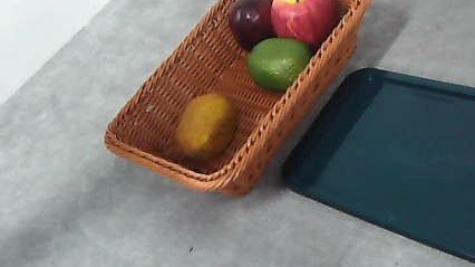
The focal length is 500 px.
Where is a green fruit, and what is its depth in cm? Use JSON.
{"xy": [277, 63], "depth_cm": 51.1}
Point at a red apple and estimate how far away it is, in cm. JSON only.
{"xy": [303, 10], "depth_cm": 51.8}
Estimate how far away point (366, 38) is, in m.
0.571
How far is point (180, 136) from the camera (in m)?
0.518
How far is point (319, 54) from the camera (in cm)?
48.9
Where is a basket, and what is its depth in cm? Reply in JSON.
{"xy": [234, 69], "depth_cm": 60.7}
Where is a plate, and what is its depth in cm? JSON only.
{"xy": [458, 170], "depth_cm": 42.8}
